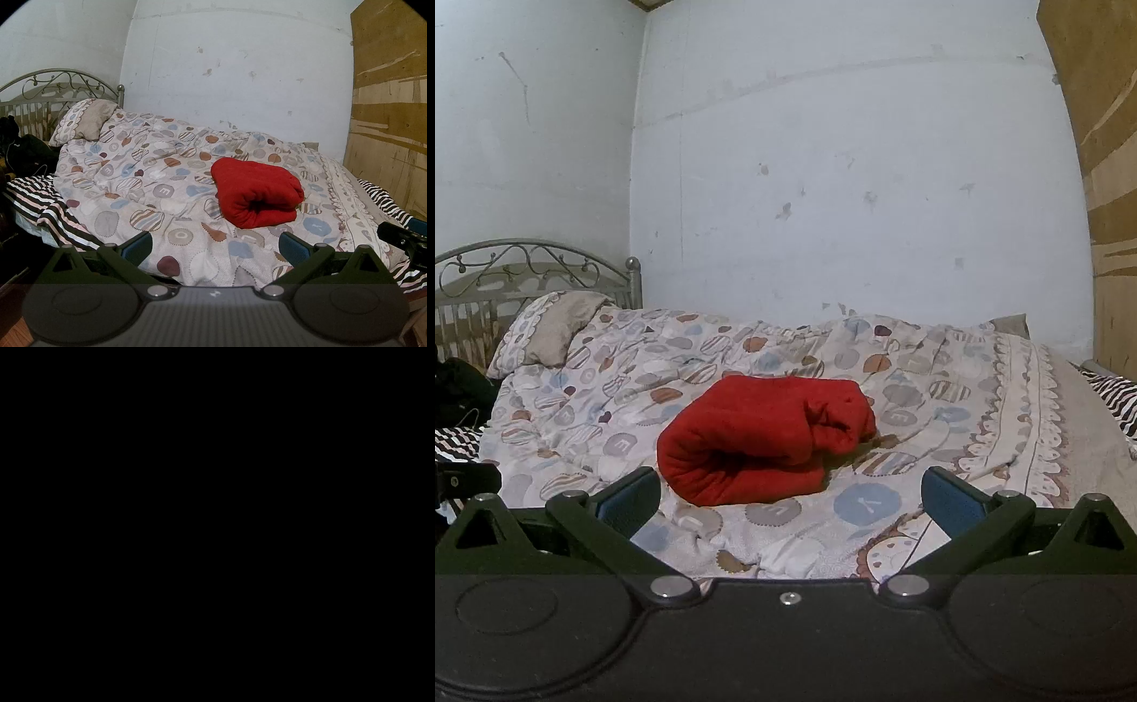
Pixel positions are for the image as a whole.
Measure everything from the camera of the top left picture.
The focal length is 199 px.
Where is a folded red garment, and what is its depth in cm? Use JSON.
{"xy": [256, 192], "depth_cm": 38.5}
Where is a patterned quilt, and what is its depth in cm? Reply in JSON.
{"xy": [150, 187], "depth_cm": 53.1}
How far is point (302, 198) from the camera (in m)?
0.48
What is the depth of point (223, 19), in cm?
141.3
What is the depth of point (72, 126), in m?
0.78
